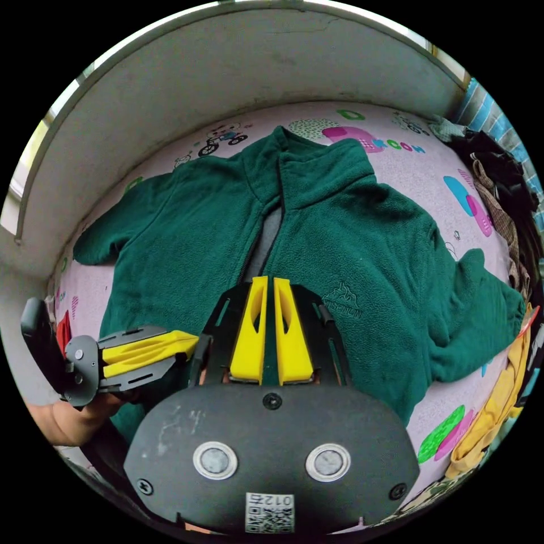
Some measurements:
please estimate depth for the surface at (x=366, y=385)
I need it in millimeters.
139 mm

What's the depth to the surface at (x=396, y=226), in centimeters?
17.4 cm

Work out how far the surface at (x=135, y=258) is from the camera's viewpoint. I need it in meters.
0.212 m

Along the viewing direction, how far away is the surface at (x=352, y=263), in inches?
6.9 in

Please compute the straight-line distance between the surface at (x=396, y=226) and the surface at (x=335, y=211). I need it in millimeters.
91 mm

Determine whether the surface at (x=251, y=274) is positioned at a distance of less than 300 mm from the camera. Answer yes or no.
yes

